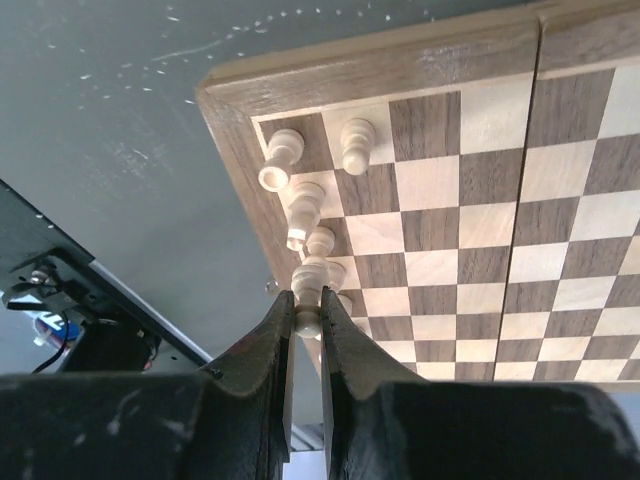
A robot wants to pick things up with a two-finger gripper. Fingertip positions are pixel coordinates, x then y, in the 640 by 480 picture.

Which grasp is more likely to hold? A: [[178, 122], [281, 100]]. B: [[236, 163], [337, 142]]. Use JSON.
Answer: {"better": "B", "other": "misses"}

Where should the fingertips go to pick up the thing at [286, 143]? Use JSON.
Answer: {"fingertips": [[248, 134], [321, 163]]}

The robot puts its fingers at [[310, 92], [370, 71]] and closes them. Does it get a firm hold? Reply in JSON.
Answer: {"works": false, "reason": "misses"}

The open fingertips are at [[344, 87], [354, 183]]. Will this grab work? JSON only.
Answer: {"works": true}

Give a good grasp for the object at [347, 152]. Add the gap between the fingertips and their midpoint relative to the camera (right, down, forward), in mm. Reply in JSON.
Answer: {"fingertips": [[329, 148], [388, 132]], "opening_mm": 27, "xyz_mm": [17, -46, 175]}

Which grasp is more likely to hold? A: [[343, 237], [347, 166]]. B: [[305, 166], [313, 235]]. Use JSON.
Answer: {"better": "B", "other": "misses"}

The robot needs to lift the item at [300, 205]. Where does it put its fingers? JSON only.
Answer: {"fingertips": [[269, 205], [345, 203]]}

